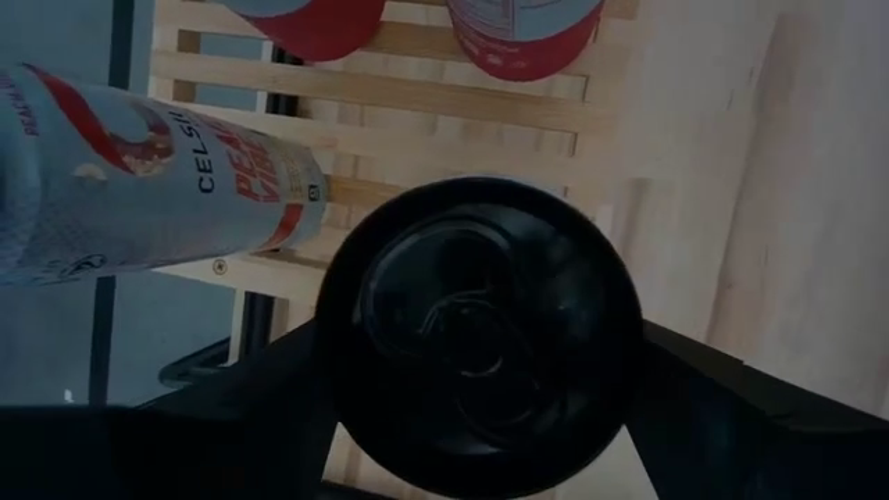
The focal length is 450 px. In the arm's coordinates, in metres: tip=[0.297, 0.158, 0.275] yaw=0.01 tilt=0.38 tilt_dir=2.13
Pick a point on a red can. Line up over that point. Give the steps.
Red can: at (320, 28)
Spot straight below the gripper: (488, 332)
Error right in the picture: about -0.081 m
Error up in the picture: about 0.114 m
Picture right, in the arm's axes = (cos(yaw), sin(yaw)) = (cos(0.01), sin(0.01)) = (1.000, 0.010)
Picture up, in the arm's axes = (-sin(yaw), cos(yaw)) = (-0.010, 1.000)
Move = error right * picture right + error up * picture up = -0.081 * (1.000, 0.010) + 0.114 * (-0.010, 1.000) = (-0.082, 0.113) m
Target = tip + move = (0.297, 0.158) + (-0.082, 0.113) = (0.215, 0.271) m
Distance to move = sqrt((-0.082)^2 + 0.113^2) = 0.140 m
Already lined up (within 0.02 m)? 0.140 >= 0.02, so no
